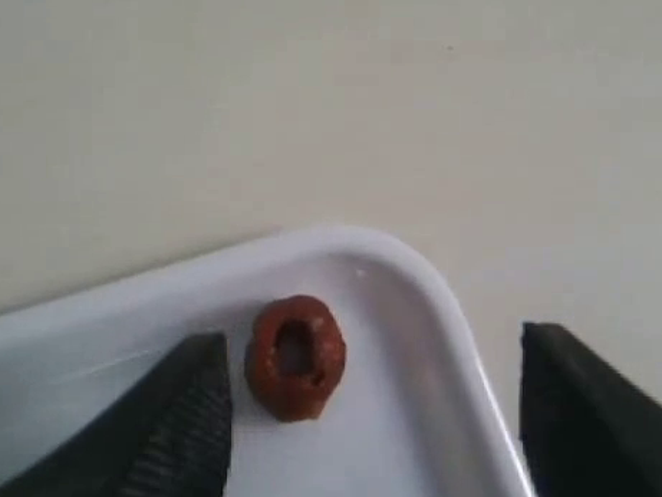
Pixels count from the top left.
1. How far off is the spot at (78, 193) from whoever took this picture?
0.18 m
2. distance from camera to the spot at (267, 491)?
0.16 m
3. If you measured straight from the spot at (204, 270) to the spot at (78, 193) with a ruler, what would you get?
0.04 m
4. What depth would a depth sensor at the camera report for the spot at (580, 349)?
0.10 m
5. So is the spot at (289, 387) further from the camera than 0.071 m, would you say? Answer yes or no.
Yes
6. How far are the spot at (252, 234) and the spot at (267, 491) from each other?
0.06 m
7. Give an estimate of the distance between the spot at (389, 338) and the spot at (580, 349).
0.07 m
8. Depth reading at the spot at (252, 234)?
0.18 m
